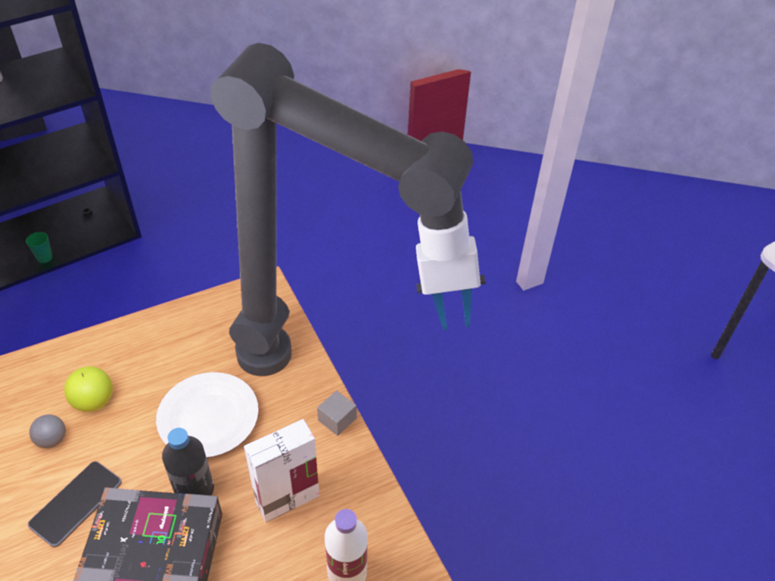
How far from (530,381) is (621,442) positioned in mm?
319

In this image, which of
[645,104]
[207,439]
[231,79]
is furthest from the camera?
[645,104]

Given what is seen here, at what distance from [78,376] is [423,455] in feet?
3.759

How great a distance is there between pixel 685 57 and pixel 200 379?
215.7 centimetres

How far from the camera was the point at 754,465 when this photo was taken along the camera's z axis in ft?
7.414

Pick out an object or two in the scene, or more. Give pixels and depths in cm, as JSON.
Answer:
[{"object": "ball", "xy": [47, 431], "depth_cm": 130.2}, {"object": "block", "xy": [337, 412], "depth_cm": 135.1}]

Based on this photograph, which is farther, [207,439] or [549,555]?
[549,555]

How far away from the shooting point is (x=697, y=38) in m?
2.713

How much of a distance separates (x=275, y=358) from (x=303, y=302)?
120.1 cm

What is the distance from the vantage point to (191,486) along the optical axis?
122.8 cm

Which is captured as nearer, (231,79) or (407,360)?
(231,79)

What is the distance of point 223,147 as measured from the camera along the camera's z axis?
124.67 inches

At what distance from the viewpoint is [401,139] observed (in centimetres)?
102.8

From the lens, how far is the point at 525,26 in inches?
110.68

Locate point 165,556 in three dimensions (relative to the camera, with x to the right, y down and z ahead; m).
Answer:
(-0.324, 0.388, 1.156)

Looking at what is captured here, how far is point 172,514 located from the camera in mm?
1199

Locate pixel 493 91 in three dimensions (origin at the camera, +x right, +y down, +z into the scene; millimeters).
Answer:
(406, -759, 3030)

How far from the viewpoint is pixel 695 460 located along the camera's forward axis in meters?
2.266
